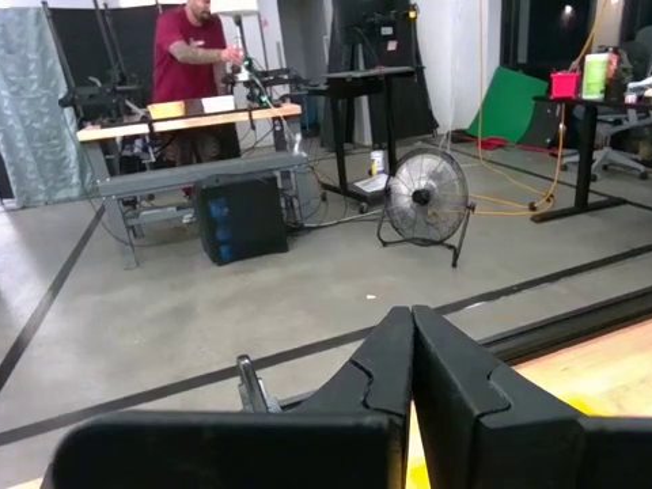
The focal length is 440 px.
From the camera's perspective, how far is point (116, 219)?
2.647 meters

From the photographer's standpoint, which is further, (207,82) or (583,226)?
(207,82)

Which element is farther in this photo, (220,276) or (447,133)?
(447,133)

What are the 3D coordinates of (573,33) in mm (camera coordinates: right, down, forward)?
(2153, -1837, 3620)

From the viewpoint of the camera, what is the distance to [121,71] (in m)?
2.776

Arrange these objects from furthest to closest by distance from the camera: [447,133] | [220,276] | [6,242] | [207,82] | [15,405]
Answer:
[447,133] → [6,242] → [207,82] → [220,276] → [15,405]

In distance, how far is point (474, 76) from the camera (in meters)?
4.477

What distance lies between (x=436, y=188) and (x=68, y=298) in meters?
2.039

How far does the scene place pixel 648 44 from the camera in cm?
303.7

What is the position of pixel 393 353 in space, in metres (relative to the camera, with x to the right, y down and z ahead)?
(0.012, 0.019, 0.076)

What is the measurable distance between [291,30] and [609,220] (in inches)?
95.35

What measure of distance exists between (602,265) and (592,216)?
69.3 cm

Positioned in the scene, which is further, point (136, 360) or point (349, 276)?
point (349, 276)

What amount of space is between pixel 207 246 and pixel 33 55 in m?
2.411

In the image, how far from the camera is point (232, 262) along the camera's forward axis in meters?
2.635

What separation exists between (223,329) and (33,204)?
3.051 meters

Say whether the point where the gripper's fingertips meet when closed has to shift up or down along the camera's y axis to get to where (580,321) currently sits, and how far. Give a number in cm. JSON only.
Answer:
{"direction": "down", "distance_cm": 4.7}

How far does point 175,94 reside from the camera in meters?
2.678

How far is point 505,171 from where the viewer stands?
3685 millimetres

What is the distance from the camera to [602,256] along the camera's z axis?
212.6 cm

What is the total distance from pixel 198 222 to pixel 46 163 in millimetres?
2240

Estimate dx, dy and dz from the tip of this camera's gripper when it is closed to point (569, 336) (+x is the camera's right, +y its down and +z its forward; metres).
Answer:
(0.185, 0.057, 0.243)

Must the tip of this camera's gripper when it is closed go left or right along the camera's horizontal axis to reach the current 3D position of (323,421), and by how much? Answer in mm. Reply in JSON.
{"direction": "left", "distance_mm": 21}

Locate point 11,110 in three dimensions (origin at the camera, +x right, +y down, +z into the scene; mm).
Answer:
(-2491, -1066, 3732)

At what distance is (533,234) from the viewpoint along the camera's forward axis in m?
2.474

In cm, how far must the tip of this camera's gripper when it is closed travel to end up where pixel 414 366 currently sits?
2.4

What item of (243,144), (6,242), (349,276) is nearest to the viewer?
(349,276)
